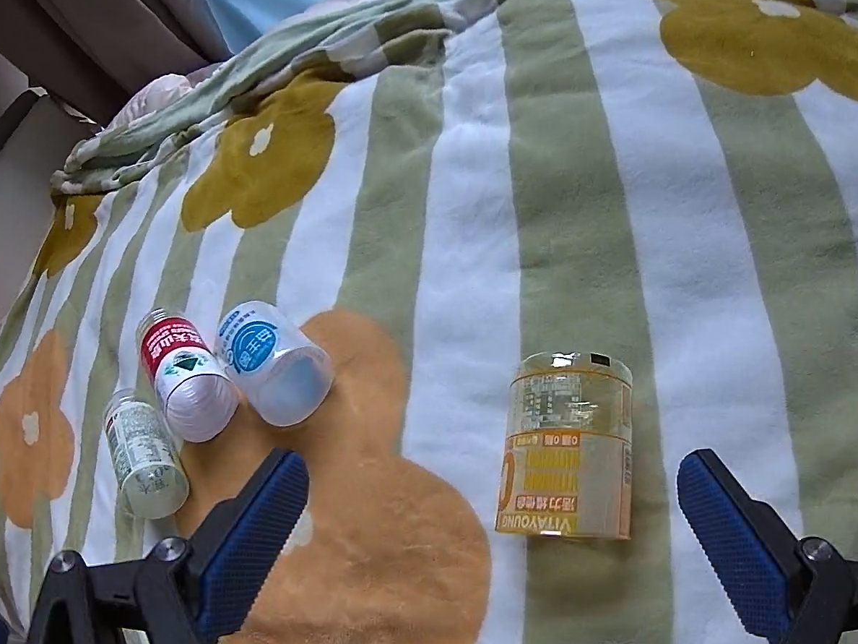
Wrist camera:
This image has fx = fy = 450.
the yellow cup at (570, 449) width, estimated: 5.5 cm
